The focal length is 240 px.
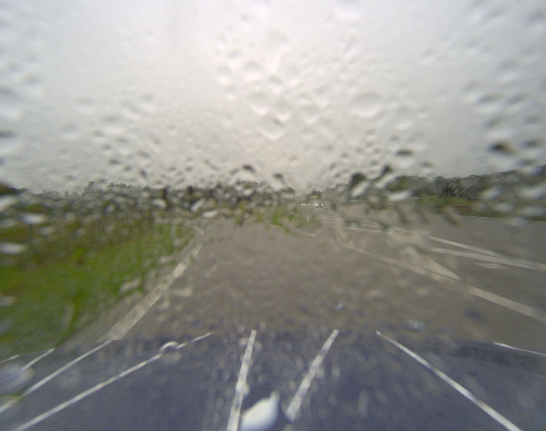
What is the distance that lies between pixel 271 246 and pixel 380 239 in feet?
14.6

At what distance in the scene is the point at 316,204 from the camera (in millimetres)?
81209

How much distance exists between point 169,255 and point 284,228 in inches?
364

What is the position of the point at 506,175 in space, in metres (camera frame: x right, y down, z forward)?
(23.87, -4.18, 27.05)

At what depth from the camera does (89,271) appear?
6.92m

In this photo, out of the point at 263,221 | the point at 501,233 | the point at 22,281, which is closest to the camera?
the point at 22,281

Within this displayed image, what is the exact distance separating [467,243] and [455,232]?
3058 mm

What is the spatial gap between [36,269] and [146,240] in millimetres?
6764

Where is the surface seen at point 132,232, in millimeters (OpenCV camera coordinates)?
(-8331, 988, 13674)

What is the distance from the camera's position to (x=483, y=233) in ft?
36.5

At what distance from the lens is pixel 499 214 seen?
1709cm

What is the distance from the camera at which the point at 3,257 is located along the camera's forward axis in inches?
254

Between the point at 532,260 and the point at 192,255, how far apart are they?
9450mm

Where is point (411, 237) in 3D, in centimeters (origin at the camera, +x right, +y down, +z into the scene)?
(561, 88, 1051)

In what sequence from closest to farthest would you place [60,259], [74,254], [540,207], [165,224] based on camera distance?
[60,259], [74,254], [540,207], [165,224]

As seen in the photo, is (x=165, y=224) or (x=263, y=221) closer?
(x=263, y=221)

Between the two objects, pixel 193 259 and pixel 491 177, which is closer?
pixel 193 259

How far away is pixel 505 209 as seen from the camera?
16.8 metres

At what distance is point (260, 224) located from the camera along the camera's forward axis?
68.4ft

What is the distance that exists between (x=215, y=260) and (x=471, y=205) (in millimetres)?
21850

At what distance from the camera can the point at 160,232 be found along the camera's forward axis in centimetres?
1771

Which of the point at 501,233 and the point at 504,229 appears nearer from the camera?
the point at 501,233

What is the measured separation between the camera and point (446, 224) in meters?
14.9
